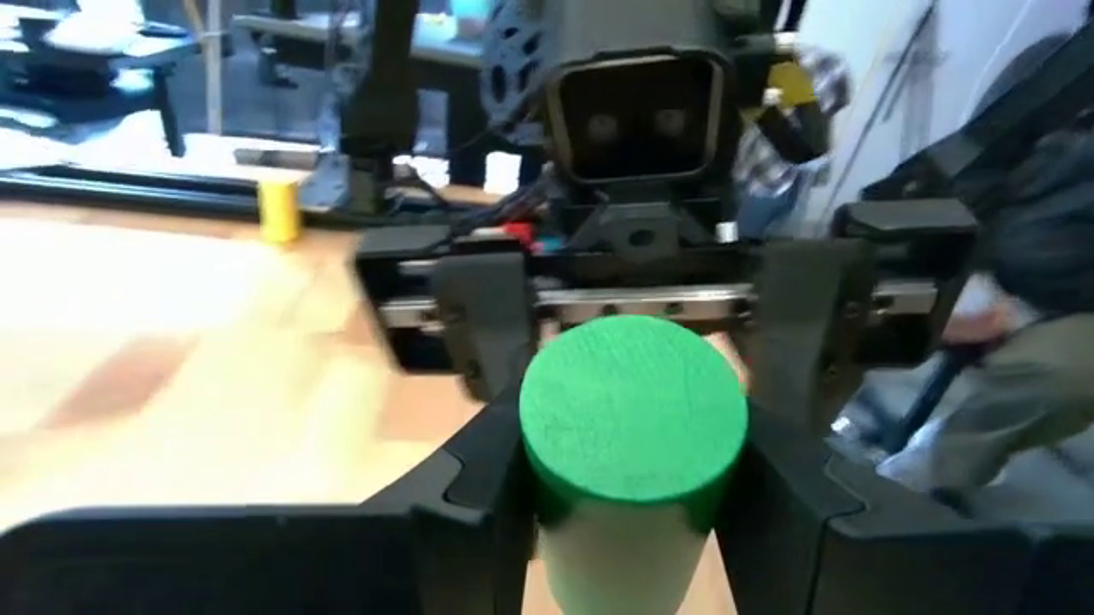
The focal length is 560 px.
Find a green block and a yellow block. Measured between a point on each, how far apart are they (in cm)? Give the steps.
Green block: pixel (633, 395), depth ≈ 6.7 cm
Yellow block: pixel (279, 210), depth ≈ 51.6 cm
Offset in the image plane ≈ 28.6 cm
Depth offset = 51.6 − 6.7 = 44.9 cm
Distance = √(offset in the image plane² + depth offset²) = √(28.6² + 44.9²) = 53.2 cm
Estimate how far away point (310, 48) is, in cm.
87.2
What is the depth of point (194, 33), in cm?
186.5
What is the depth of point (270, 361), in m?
0.381
